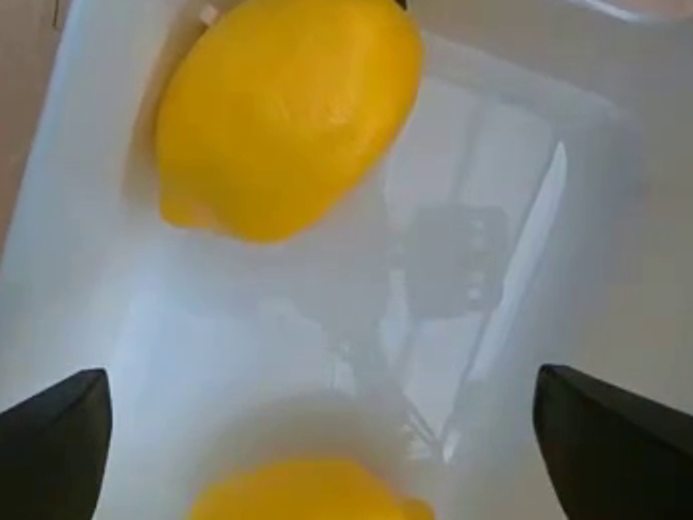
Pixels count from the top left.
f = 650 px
Input: Say the depth of point <209, 306>.
(A) 14.5in (B) 3.7in (C) 7.4in
Output: C
Input: Say the depth of the white tray at <519, 231>.
(A) 7.4in (B) 3.4in
Output: A
Input: Say the depth of point <1, 420>.
(A) 13.5in (B) 6.4in (C) 3.0in (D) 1.4in
Output: C
Input: Say the depth of point <499, 270>.
(A) 7.5in (B) 11.7in (C) 28.9in (D) 18.4in
Output: A
Input: Say the depth of point <199, 288>.
(A) 12.8in (B) 7.3in (C) 4.2in
Output: B
Input: Say the depth of point <248, 376>.
(A) 7.5in (B) 3.7in (C) 1.8in (D) 15.3in
Output: A
Input: Roughly how far is point <209, 306> from point <133, 338> in the actual scene?
(A) 0.5in (B) 1.0in
Output: B
